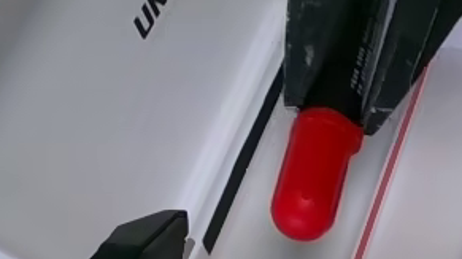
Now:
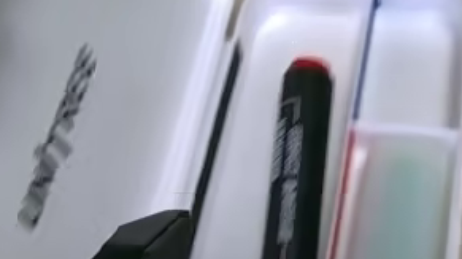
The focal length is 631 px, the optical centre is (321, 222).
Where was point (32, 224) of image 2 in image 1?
[143, 35]
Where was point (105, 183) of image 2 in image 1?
[208, 24]
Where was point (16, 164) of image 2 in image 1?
out of view
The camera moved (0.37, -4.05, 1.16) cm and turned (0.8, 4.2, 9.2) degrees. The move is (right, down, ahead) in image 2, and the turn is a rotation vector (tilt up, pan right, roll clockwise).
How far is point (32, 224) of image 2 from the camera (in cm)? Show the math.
Match in image 1: (143, 35)
Lens distortion: small
With the camera's turn undone = (143, 35) rotated by (-0.8, -4.2, -9.2) degrees = (65, 75)
Shift in y = 75 - 224 = -149 px
Pixels from centre = 75 - 222 = -147 px
Depth = (focal length * move down - pixels from centre * move ahead) / shift = (631 * (-4.05) - (-147) * 1.16) / (-149) = (-2555.55 - (-170.52)) / (-149) = -2385.03 / (-149) = 16.0 cm
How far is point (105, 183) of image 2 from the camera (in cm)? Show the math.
Match in image 1: (208, 24)
Lens distortion: small
With the camera's turn undone = (208, 24) rotated by (-0.8, -4.2, -9.2) degrees = (130, 55)
Shift in y = 55 - 183 = -128 px
Pixels from centre = 55 - 222 = -167 px
Depth = (focal length * move down - pixels from centre * move ahead) / shift = (631 * (-4.05) - (-167) * 1.16) / (-128) = (-2555.55 - (-193.72)) / (-128) = -2361.83 / (-128) = 18.5 cm
